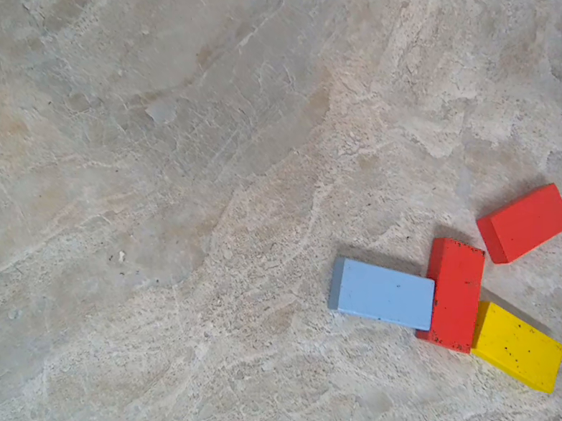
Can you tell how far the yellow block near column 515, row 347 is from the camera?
about 0.292 m
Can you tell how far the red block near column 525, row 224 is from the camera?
about 0.305 m
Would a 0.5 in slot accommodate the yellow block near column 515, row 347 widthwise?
no
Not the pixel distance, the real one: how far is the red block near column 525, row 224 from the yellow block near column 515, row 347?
about 0.071 m
